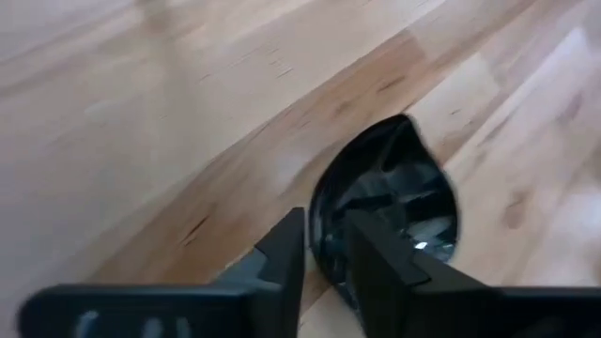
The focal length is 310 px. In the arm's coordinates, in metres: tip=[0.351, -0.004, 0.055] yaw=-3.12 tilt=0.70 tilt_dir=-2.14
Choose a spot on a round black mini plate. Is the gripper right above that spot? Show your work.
Round black mini plate: pixel (394, 189)
Spot straight below the gripper: (282, 229)
Offset right in the picture ~ 0.046 m
Offset up in the picture ~ 0.019 m
Picture right, in the arm's axes = (cos(yaw), sin(yaw)) = (cos(-3.12), sin(-3.12)) = (-1.000, -0.022)
Picture up, in the arm's axes = (-sin(yaw), cos(yaw)) = (0.022, -1.000)
Move = offset right * picture right + offset up * picture up = 0.046 * (-1.000, -0.022) + 0.019 * (0.022, -1.000) = (-0.046, -0.020) m
New position = tip + move = (0.351, -0.004) + (-0.046, -0.020) = (0.305, -0.024) m
Length of the move = sqrt((-0.046)**2 + (-0.020)**2) = 0.050 m
Lined up (within 0.02 m)? 0.050 >= 0.02, so no
